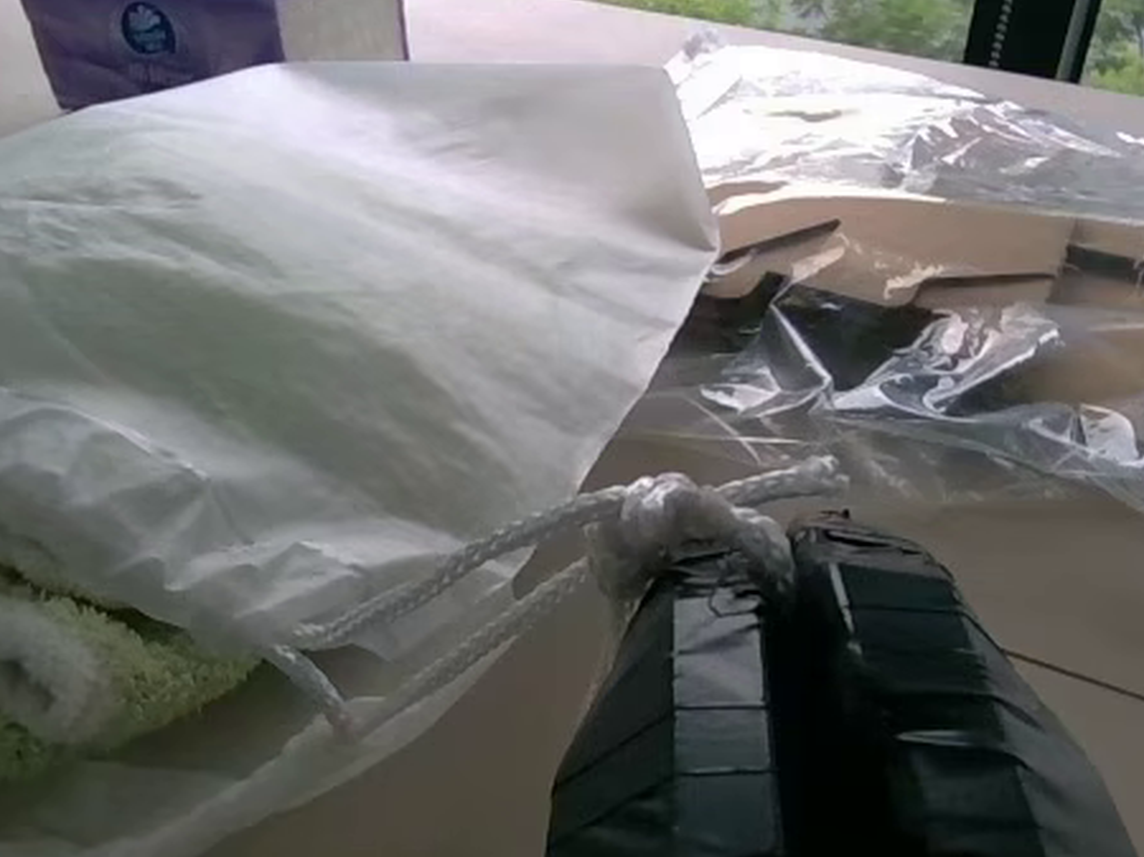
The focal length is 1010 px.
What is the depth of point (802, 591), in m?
0.082
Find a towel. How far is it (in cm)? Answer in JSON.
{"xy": [3, 675], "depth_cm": 13.1}
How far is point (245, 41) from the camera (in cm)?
34.4
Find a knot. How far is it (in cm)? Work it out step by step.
Location: (669, 512)
Opposite edges: (588, 538), (781, 532)
Apparent size = √((781 - 588)² + (538 - 532)²) = 193 px
True size ≈ 1.8 cm
Depth = focal length × true size / apparent size = 1010 × 1.8 / 193 = 9.4 cm
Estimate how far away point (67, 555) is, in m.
0.127
